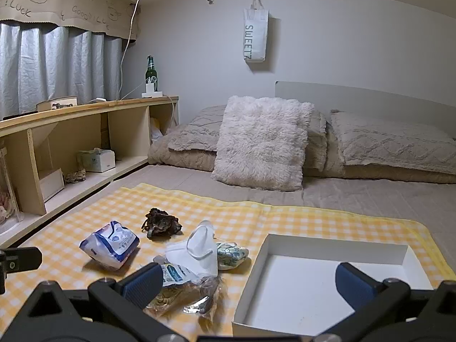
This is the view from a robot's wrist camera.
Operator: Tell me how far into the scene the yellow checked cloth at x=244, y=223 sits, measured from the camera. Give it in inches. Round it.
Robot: 28 in.
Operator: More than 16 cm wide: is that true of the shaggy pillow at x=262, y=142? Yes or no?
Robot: Yes.
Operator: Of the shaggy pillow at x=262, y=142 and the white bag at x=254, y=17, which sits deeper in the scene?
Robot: The white bag.
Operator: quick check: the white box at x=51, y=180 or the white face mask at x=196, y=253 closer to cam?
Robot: The white face mask.
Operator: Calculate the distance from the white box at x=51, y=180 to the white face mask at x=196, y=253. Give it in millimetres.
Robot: 602 mm.
